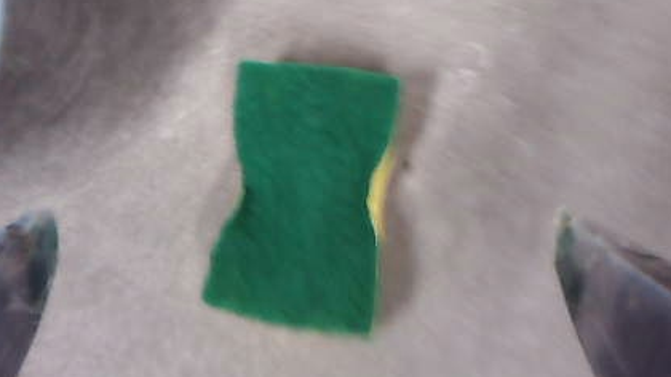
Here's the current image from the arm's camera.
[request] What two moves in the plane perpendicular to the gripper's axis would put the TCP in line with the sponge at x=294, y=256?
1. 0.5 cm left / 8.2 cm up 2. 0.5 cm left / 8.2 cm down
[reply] 2
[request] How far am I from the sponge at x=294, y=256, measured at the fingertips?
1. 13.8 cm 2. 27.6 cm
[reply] 1
